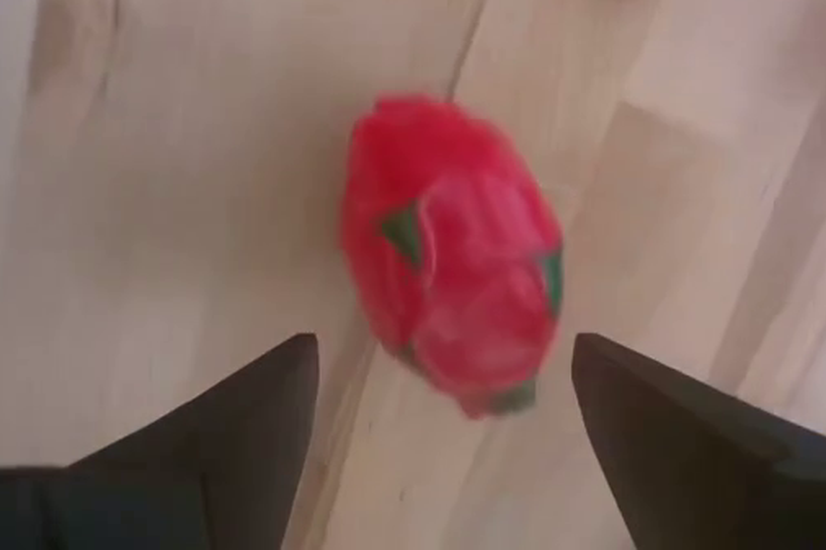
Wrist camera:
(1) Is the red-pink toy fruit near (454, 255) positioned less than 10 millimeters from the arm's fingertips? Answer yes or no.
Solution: No.
